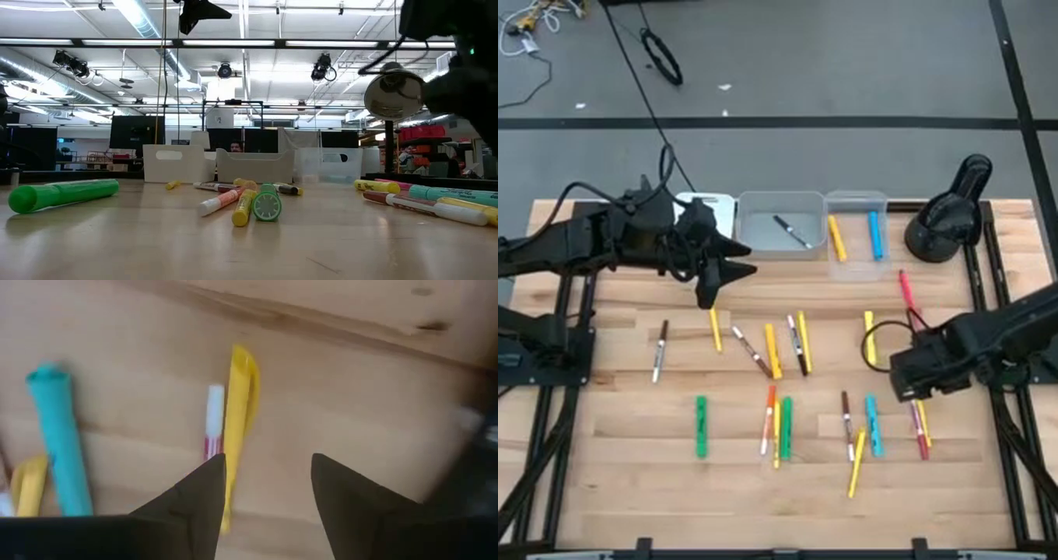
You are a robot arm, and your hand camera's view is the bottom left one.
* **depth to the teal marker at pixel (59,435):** 14cm.
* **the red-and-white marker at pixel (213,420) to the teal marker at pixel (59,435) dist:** 9cm.
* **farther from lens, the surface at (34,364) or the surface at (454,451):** The surface at (454,451).
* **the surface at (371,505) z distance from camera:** 6cm.
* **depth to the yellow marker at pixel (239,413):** 14cm.
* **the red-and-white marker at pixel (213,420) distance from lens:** 15cm.
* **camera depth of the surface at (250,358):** 13cm.
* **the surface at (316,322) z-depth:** 12cm.
